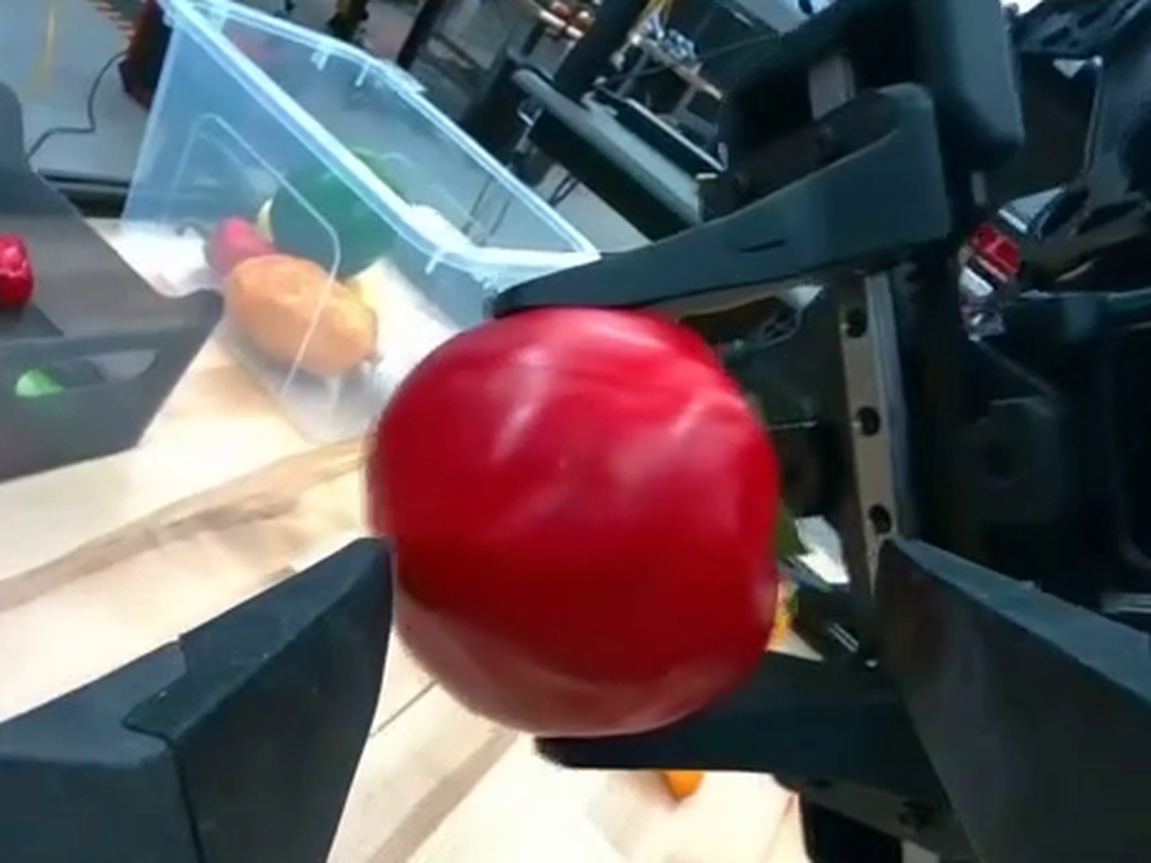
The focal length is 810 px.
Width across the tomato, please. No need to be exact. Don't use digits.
Fifty-six millimetres.
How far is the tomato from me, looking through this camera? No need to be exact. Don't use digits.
One hundred millimetres.
